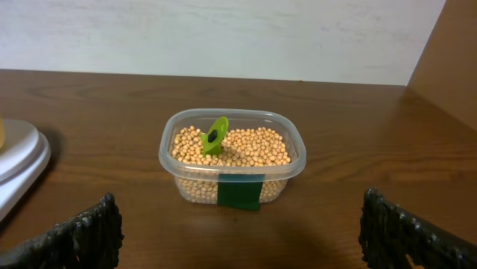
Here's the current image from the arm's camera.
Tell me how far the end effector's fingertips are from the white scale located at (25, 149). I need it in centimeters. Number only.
31.3

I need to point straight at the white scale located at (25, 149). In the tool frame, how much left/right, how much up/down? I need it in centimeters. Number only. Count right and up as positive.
-25.1, -6.4

